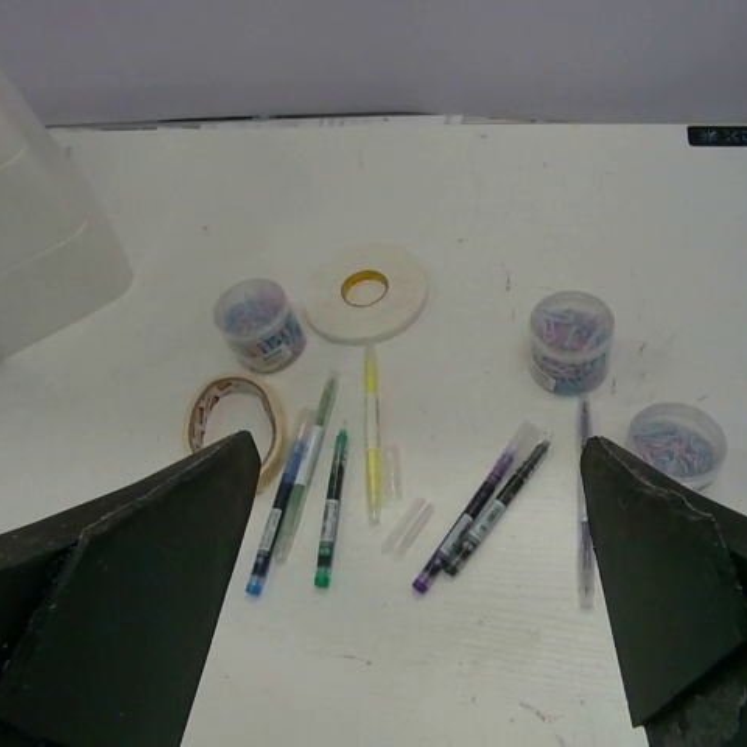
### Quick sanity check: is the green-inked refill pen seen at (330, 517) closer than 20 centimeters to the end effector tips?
No.

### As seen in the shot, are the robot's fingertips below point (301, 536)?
No.

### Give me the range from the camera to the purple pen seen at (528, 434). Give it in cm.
44.4 centimeters from the camera.

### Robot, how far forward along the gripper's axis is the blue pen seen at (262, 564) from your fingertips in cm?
Estimated 8.0 centimeters.

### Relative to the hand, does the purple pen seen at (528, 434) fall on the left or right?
Confirmed: right.

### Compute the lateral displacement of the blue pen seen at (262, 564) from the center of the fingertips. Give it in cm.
Approximately 11.6 centimeters to the left.

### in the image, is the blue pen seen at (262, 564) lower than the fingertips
Yes.

